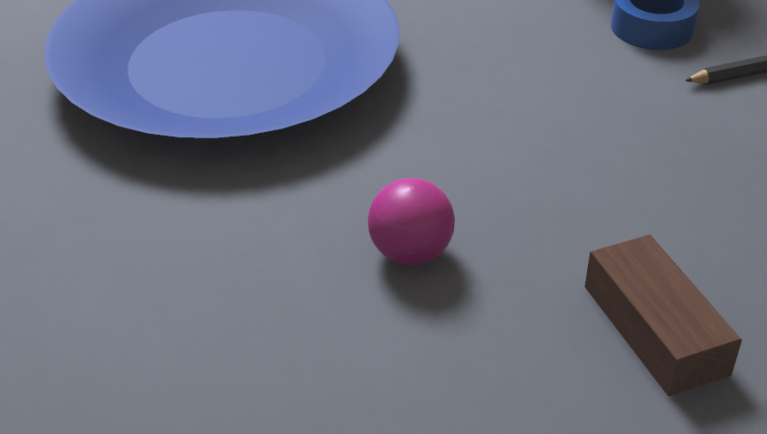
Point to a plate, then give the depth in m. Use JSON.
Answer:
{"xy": [218, 61], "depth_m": 0.654}

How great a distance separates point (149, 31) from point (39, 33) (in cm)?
6.8

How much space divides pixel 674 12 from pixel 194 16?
29.0cm

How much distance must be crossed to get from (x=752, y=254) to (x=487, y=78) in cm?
18.7

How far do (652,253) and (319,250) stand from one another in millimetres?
153

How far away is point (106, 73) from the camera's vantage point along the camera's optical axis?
2.085ft

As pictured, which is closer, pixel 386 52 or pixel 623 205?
pixel 623 205

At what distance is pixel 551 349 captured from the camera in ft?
1.61

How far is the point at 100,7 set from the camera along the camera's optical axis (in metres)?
0.67

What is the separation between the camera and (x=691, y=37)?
2.222ft

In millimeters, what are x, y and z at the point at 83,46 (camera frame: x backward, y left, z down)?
(-646, 170, -96)

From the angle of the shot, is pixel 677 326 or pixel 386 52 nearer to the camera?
pixel 677 326

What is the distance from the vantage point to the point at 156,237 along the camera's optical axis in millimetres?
545

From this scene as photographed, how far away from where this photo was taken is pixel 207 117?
61.2 centimetres

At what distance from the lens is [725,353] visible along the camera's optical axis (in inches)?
18.30

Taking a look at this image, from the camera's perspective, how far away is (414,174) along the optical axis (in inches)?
22.89

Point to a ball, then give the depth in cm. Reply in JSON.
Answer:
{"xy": [411, 221], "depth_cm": 50.3}

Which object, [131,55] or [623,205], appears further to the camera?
[131,55]

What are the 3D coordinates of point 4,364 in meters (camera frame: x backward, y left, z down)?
(-0.483, 0.160, 0.063)
